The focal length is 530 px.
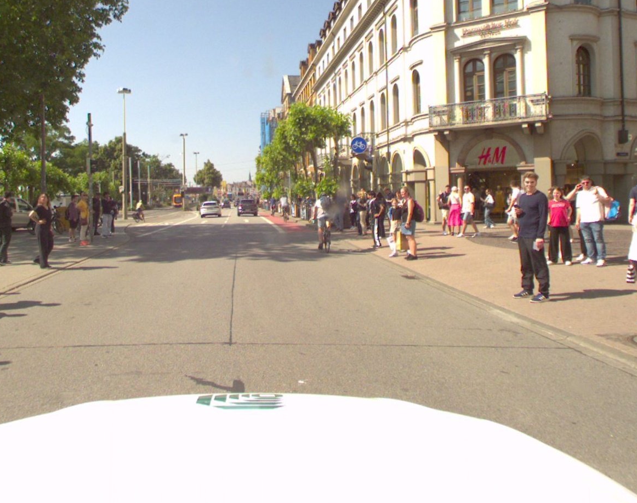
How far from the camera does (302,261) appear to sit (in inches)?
522

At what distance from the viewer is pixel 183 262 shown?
40.7 feet

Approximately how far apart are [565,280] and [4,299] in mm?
9325

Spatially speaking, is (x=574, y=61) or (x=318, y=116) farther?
(x=318, y=116)

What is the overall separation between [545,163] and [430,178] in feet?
16.0

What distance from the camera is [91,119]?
1730 cm

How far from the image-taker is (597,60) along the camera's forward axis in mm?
24342

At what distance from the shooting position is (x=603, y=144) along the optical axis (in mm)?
24965

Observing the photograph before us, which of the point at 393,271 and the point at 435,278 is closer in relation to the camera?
the point at 435,278

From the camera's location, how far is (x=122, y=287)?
8863 millimetres

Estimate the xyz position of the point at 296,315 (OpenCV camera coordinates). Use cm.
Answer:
(-34, 80, 709)

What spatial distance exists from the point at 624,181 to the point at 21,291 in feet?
83.8

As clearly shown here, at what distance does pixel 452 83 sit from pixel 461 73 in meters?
0.55

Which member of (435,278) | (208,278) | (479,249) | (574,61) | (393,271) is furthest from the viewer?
(574,61)

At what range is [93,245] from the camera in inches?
659

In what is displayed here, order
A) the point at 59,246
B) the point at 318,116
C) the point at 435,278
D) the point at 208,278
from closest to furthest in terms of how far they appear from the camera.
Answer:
the point at 208,278, the point at 435,278, the point at 59,246, the point at 318,116

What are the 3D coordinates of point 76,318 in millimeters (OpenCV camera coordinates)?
(-3193, 870, 6678)

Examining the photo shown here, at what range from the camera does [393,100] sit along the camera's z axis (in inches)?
1214

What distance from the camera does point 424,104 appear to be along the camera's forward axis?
2641cm

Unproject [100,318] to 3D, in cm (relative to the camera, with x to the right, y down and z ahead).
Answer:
(-286, 87, 668)

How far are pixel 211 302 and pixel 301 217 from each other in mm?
28709

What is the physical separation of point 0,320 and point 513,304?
7053 millimetres
